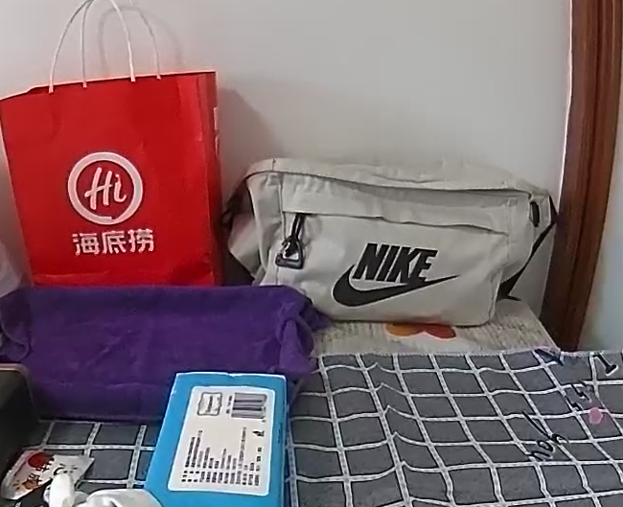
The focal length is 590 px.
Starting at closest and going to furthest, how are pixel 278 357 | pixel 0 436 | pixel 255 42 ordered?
pixel 0 436, pixel 278 357, pixel 255 42

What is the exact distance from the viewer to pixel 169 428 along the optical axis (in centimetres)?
39.4

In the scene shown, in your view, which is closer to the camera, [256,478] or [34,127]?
[256,478]

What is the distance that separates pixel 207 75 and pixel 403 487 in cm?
47.7

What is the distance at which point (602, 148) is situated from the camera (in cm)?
73.4

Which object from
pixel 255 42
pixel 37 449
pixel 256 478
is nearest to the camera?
pixel 256 478

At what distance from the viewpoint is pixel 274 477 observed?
357mm

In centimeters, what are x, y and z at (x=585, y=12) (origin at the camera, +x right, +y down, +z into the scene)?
(37.3, -34.1, 69.1)

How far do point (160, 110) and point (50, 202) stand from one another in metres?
0.166

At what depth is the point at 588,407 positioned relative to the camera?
542 millimetres

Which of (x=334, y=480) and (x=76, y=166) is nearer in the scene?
(x=334, y=480)

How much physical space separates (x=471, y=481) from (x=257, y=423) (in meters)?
0.178

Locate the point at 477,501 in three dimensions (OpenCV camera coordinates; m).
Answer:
(0.135, 0.181, 0.416)

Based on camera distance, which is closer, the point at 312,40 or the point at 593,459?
the point at 593,459

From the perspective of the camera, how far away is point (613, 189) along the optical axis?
2.412 feet

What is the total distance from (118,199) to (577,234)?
0.611 m

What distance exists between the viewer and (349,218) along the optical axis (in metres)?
0.655

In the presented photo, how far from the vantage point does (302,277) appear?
66.5cm

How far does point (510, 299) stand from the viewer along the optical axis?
0.799m

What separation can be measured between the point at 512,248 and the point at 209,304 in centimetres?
36.3

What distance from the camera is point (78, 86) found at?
59.1 cm

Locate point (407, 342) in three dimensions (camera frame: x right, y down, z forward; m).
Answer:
(0.107, 0.095, 0.646)

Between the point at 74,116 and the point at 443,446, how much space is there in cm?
49.6
